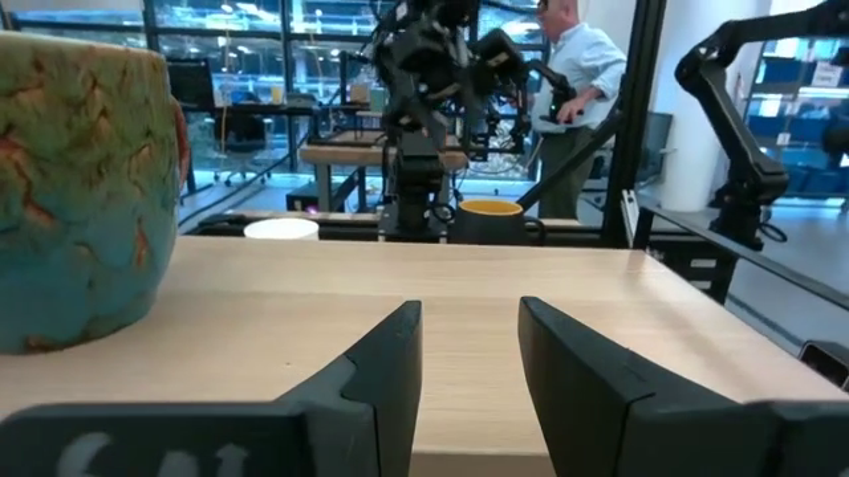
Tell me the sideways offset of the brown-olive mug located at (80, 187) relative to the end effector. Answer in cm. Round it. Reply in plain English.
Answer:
Measured left/right from the fingertips, the brown-olive mug located at (80, 187) sits 13 centimetres left.
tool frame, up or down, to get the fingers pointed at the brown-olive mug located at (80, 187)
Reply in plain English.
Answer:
To aim directly at the brown-olive mug located at (80, 187), the end effector must shift, in its own frame, up.
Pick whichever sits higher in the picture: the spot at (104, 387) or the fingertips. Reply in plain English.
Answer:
In the picture, the fingertips appear higher than the spot at (104, 387).
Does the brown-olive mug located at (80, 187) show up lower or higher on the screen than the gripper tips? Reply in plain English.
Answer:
In the image, the brown-olive mug located at (80, 187) appears higher than the gripper tips.
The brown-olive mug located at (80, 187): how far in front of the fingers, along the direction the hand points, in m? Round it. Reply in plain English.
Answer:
The fingertips would draw level with the brown-olive mug located at (80, 187) after a forward move of 0.05 metres.
